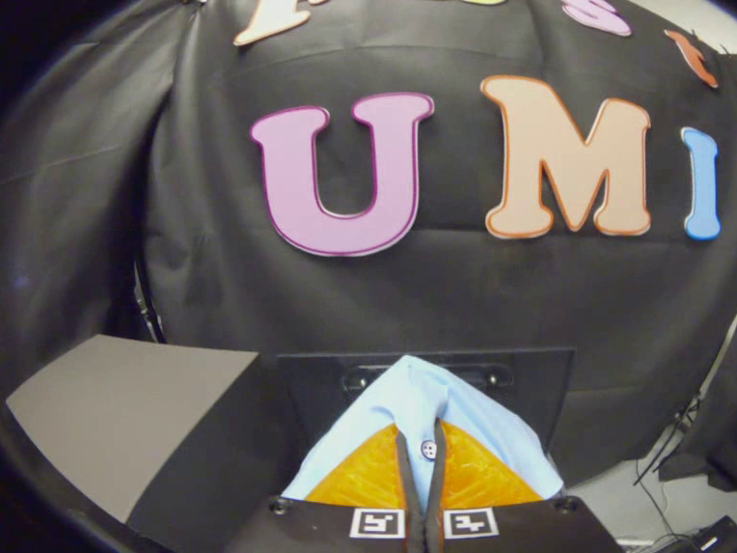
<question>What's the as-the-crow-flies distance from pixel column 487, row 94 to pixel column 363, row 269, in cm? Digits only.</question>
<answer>38.3</answer>
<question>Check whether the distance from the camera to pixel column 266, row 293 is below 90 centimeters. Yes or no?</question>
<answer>yes</answer>
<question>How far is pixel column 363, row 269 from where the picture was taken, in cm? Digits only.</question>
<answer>51.7</answer>
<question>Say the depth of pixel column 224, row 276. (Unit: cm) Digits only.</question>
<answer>57.0</answer>
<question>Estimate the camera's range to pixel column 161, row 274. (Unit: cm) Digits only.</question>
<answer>56.1</answer>
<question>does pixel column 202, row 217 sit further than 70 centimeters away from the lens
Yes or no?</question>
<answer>no</answer>
